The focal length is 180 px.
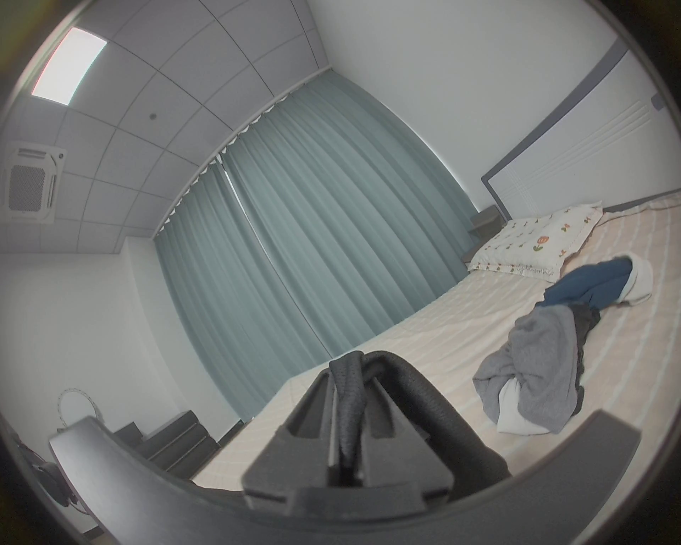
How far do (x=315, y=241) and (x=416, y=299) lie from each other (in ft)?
3.074

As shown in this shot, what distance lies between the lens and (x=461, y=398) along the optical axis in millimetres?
324

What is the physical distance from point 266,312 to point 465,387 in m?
1.609

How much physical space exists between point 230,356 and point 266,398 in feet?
1.986

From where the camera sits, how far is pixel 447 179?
1.277 m

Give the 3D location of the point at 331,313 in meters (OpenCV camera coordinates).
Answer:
(-0.073, 0.334, 1.495)

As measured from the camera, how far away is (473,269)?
995 mm

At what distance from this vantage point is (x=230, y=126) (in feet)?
4.973

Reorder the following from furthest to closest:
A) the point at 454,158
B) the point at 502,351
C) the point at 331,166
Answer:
the point at 331,166 → the point at 454,158 → the point at 502,351

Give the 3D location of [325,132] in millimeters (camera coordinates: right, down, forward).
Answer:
(-136, -1310, 1465)

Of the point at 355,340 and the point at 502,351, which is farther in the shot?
the point at 355,340

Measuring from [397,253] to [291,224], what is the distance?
921 millimetres

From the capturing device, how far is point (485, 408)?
0.245 m

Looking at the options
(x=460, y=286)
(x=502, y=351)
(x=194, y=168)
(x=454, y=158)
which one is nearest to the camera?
(x=502, y=351)

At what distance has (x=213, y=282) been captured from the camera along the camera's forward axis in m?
1.730

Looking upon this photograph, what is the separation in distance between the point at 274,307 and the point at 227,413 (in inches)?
64.42

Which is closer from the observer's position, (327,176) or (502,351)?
(502,351)

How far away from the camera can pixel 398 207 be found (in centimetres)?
137.6

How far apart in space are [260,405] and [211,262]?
1661 millimetres

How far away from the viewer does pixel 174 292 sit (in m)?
1.885

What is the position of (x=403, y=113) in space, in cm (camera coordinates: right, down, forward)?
(53.7, -136.3, 121.6)

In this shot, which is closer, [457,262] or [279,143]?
[457,262]

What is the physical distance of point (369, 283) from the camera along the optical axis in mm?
1432
